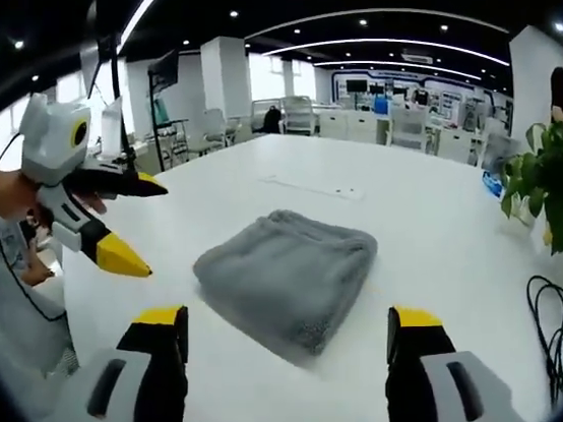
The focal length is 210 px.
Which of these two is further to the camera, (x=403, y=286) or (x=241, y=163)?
(x=241, y=163)

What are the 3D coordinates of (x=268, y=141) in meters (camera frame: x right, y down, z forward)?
(-0.065, -0.358, 1.075)

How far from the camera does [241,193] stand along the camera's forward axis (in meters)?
0.520

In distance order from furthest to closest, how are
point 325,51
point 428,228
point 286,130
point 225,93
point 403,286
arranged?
1. point 325,51
2. point 225,93
3. point 286,130
4. point 428,228
5. point 403,286

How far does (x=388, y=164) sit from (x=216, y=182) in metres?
0.566

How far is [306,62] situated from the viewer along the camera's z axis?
5.915 meters

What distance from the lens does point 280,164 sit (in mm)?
706

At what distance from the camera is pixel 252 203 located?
1.538 feet

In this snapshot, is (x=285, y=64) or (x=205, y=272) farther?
(x=285, y=64)

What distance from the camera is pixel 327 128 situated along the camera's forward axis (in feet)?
8.787

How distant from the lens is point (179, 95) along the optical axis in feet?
13.004

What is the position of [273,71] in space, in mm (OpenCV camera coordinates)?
(-224, -4095, 5378)

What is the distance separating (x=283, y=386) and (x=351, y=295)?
0.133 metres

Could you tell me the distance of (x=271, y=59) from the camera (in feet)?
17.130

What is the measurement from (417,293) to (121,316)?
399 mm

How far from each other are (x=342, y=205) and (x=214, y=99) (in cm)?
444.9

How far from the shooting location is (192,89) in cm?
414.6

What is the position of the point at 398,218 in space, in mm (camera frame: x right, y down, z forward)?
(228, 13, 376)

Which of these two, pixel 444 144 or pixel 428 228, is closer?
pixel 428 228

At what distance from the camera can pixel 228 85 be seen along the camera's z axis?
380.7 centimetres

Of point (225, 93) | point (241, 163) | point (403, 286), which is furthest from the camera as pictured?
point (225, 93)

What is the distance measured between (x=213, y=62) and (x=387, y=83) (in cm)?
444.6

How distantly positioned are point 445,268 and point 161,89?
2.249 metres
